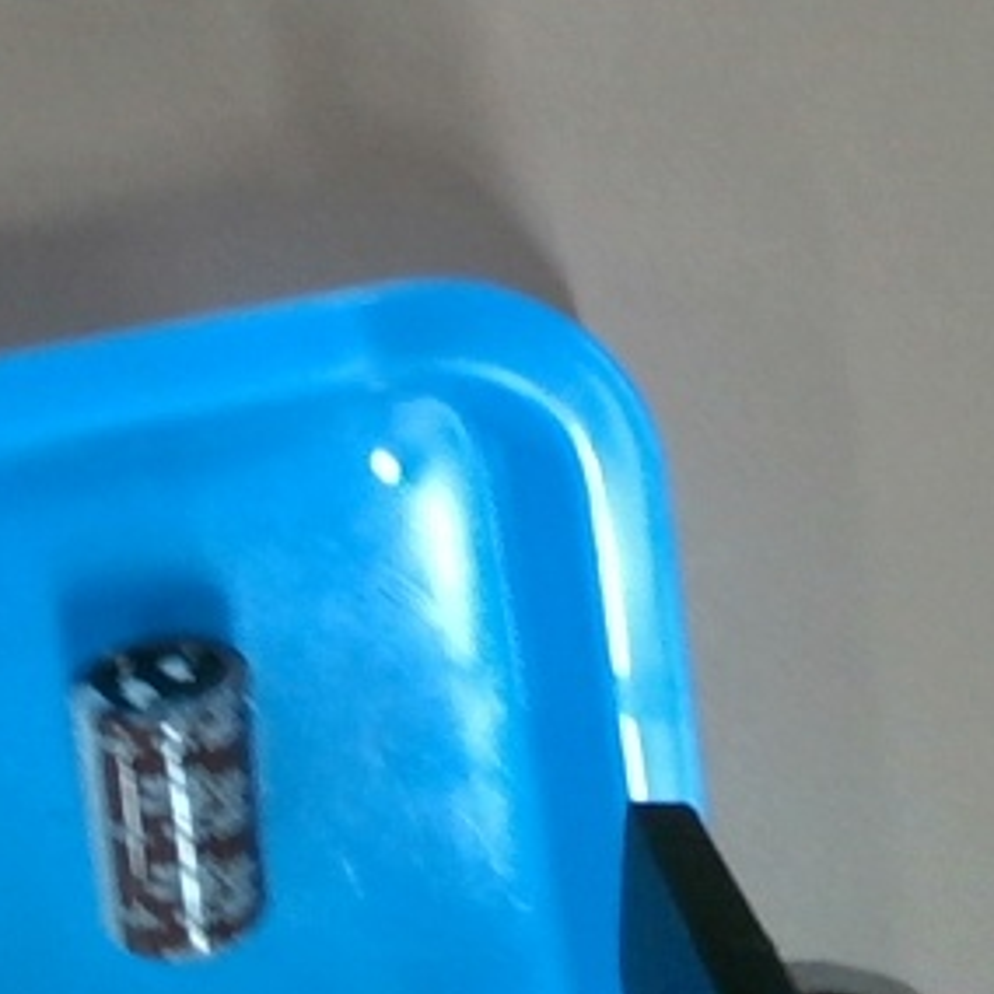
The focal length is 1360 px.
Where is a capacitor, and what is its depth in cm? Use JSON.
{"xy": [173, 806], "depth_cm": 21.8}
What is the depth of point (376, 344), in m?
0.20
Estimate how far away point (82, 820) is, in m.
0.25
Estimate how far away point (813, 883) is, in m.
0.26
